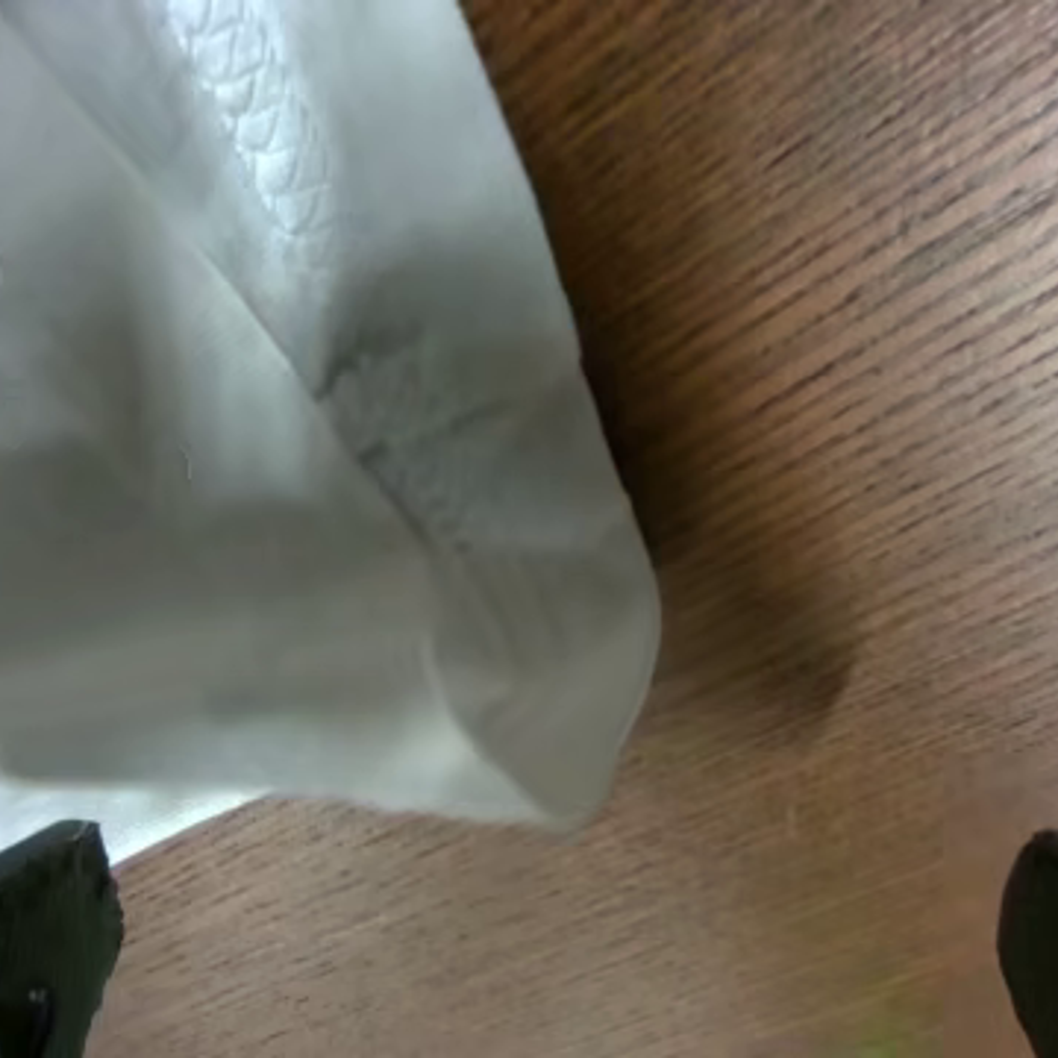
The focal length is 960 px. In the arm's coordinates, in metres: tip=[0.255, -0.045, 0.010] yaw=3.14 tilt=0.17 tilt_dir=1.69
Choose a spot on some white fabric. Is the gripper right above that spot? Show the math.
White fabric: pixel (133, 539)
Where the gripper would land: (554, 723)
Gap right in the picture ≈ -0.043 m
Gap up in the picture ≈ 0.027 m
Picture right, in the arm's axes = (cos(yaw), sin(yaw)) = (cos(3.14), sin(3.14)) = (-1.000, 0.002)
Picture up, in the arm's axes = (-sin(yaw), cos(yaw)) = (-0.002, -1.000)
Move = gap right × picture right + gap up × picture up = -0.043 × (-1.000, 0.002) + 0.027 × (-0.002, -1.000) = (0.043, -0.027) m
New position = tip + move = (0.255, -0.045) + (0.043, -0.027) = (0.298, -0.072) m
Distance to move = √(0.043² + (-0.027)²) = 0.051 m
Lined up (within 0.02 m)? 0.051 ≥ 0.02, so no
